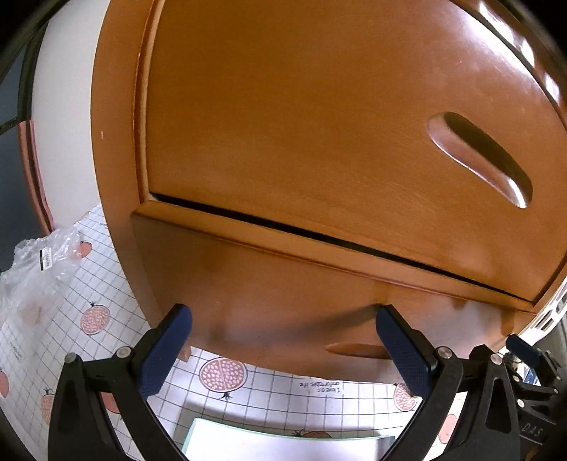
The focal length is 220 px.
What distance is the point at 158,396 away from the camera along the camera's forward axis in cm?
22.5

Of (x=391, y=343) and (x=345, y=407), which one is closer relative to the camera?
(x=391, y=343)

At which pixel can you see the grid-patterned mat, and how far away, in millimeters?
(265, 393), 275 millimeters

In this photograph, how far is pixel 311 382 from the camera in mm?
301

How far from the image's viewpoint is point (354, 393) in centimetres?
29.2

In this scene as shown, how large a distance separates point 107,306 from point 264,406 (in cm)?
33.8

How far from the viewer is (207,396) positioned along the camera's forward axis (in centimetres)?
25.0

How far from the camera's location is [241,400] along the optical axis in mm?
258

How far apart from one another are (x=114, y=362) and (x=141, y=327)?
1.080 ft

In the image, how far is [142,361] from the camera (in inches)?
2.36

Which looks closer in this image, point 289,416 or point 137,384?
point 137,384

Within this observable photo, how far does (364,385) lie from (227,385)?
23.1 cm

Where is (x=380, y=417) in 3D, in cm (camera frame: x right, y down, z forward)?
(16.7, 29.6, 25.3)

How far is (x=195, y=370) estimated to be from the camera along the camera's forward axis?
0.913 feet

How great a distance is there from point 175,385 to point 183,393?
0.017m

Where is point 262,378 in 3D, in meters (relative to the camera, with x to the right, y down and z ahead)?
(-0.032, 0.212, 0.294)

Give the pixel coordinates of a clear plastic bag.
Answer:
(39, 262)

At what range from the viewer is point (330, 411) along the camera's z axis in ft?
0.860
